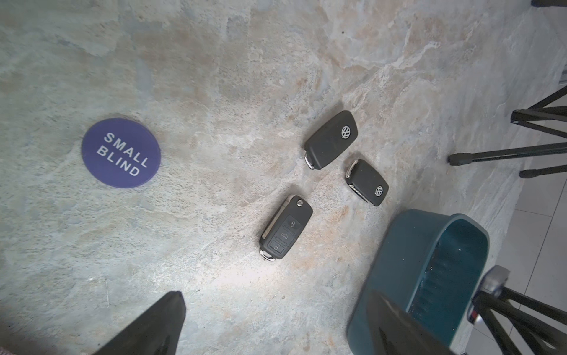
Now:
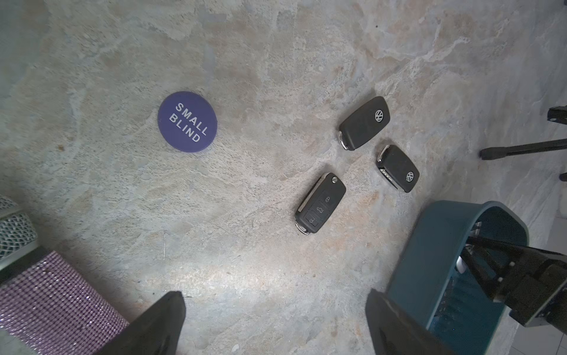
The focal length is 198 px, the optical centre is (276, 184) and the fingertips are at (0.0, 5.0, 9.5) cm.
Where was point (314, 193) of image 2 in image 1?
[278, 218]
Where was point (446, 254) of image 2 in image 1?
[416, 261]
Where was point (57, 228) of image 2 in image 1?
out of view
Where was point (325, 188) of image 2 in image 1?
[290, 213]
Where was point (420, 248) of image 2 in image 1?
[389, 259]
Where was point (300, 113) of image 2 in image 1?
[260, 132]
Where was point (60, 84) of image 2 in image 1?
out of view
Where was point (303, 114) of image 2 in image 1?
[263, 134]
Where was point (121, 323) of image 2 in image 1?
out of view
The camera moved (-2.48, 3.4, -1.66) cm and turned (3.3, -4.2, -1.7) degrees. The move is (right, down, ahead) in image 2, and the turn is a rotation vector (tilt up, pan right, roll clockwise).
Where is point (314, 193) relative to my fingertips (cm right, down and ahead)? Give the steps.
Same point in image 1: (278, 218)
Lens distortion: small
With the camera's turn undone = (278, 218) rotated by (-3.3, 4.2, 1.7) degrees = (291, 230)
Disparity in y = 230 - 193 = 37 px
Pixels from centre = 230 - 184 = 46 px
Depth = (focal length × move down - pixels from centre × move ahead) / disparity = (198 × 3.4 - 46 × (-1.66)) / 37 = (673.2 - (-76.36)) / 37 = 749.56 / 37 = 20.3 cm
Right of the camera = (x - centre x) × depth / focal length = (314 - 276) × 20.3 / 198 = 3.9 cm
Down from the camera = (y - centre y) × depth / focal length = (193 - 184) × 20.3 / 198 = 0.9 cm
Offset = (right, down, depth) - fingertips = (3.9, 0.9, 20.3) - (0.0, 5.0, 9.5) = (3.9, -4.1, 10.8) cm
Would the fingertips close on that exact spot? no
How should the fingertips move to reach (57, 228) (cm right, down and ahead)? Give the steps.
Same point in image 1: out of view, so can't triangulate
Depth ≈ 15.1 cm
Right of the camera ≈ -16.7 cm
Down from the camera ≈ 3.1 cm
Offset = (right, down, depth) - fingertips = (-16.7, 3.1, 15.1) - (0.0, 5.0, 9.5) = (-16.7, -1.9, 5.6) cm
Would the fingertips close on that exact spot? no
